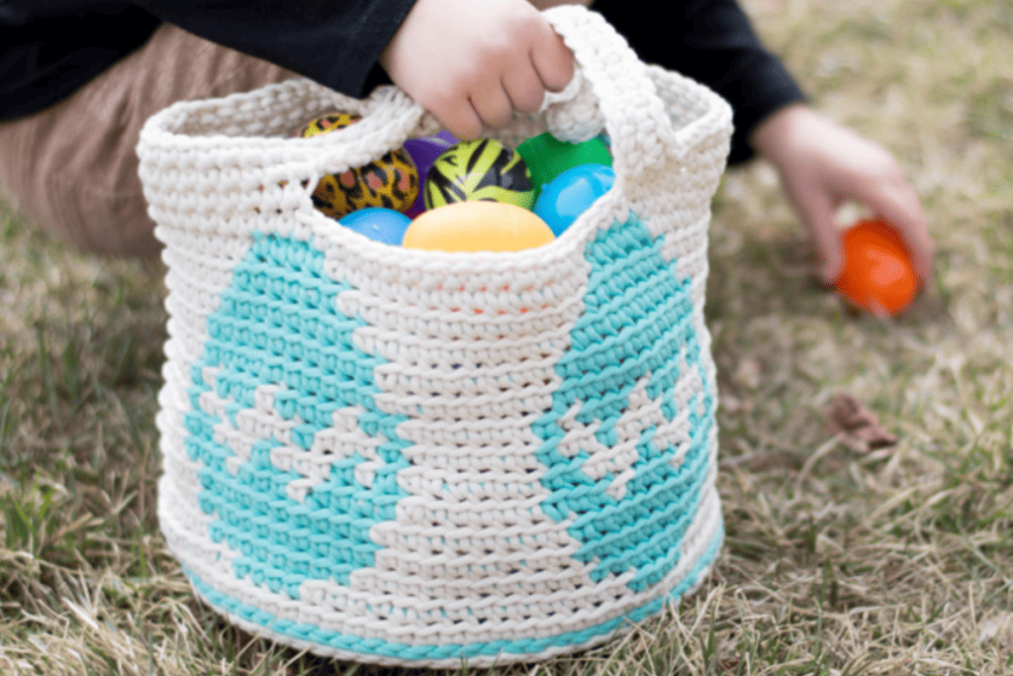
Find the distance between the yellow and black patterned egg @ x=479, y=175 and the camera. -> Roughly 557 millimeters.
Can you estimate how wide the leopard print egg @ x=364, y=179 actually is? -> Roughly 38 millimeters.
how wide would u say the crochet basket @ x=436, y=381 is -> Roughly 226 millimeters.
